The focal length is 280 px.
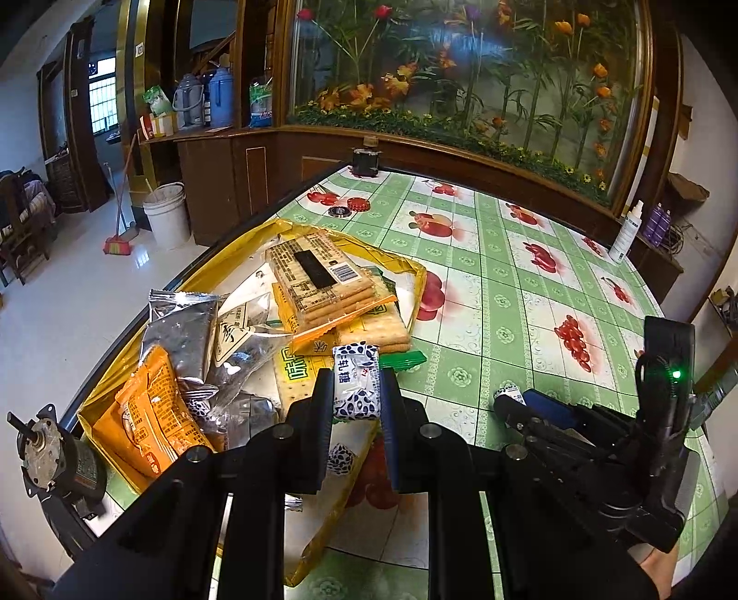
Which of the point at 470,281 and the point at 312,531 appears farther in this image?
the point at 470,281

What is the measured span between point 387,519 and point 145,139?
2119 mm

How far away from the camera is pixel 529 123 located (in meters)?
0.94

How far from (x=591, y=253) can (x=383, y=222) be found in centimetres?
49.1

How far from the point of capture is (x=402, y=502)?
152mm

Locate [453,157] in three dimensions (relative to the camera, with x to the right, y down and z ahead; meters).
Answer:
(0.435, -0.642, 1.085)

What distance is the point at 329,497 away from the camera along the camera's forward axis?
143mm

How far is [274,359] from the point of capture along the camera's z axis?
20.5 cm

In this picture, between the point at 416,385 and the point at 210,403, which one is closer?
the point at 210,403

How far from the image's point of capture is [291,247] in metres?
0.24

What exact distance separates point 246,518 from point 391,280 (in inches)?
10.84

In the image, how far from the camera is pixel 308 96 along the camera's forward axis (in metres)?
1.14

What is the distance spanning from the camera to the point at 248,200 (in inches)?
55.01

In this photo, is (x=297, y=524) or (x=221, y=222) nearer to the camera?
(x=297, y=524)

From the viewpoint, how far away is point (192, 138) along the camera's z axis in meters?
1.14

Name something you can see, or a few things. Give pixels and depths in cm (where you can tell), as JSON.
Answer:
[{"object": "table", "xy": [507, 294], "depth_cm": 32.4}, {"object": "dark jar", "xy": [364, 159], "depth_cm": 56.5}, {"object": "white spray bottle", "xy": [625, 233]}, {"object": "white candy", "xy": [355, 384], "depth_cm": 11.3}]

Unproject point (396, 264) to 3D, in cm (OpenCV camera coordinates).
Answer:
(4.4, -4.0, 29.6)

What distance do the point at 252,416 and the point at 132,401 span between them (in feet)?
0.28
